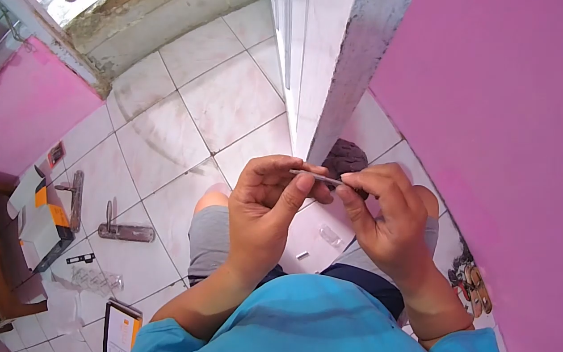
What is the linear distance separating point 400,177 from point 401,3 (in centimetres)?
15.6

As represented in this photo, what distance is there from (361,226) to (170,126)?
826mm

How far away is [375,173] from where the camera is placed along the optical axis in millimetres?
239

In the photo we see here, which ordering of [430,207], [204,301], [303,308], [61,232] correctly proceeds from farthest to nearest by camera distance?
[61,232], [430,207], [303,308], [204,301]

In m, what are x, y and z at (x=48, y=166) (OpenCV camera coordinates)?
(-0.979, -0.012, 0.843)

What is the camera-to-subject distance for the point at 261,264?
0.269 meters

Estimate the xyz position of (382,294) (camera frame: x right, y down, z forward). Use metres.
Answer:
(0.195, 0.234, 0.475)

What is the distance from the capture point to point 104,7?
2.107 feet

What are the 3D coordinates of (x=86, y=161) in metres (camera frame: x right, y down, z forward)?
(-0.763, -0.041, 0.876)

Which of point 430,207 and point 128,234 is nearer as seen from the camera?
point 430,207

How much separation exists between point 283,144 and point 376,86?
1.242ft

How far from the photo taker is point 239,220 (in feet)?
0.868

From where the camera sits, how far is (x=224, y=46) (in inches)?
37.73

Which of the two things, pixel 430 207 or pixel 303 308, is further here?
pixel 430 207

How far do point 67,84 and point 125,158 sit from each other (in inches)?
14.34

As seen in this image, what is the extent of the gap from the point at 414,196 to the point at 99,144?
1.063 metres

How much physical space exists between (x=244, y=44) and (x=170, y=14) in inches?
12.64

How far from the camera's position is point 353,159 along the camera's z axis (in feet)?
2.714

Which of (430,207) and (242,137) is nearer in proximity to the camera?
(430,207)

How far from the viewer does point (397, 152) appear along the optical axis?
2.810ft

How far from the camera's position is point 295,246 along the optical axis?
817 millimetres

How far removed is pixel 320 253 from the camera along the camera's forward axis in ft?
2.722

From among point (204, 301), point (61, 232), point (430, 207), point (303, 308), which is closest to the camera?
point (204, 301)
